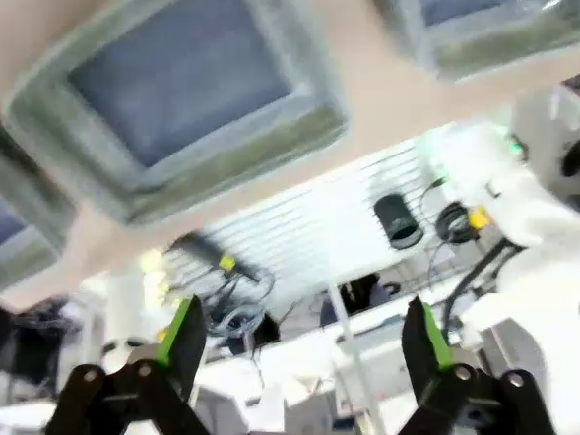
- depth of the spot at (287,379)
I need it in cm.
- 111.5 centimeters.
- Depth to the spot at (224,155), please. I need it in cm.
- 41.6 centimeters.
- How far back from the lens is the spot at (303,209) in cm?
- 73.4 centimeters.
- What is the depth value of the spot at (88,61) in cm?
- 29.8 centimeters.
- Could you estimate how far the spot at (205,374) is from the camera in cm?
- 101.9 centimeters.
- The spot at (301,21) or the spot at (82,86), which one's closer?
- The spot at (301,21).
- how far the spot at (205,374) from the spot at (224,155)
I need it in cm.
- 84.3 centimeters.
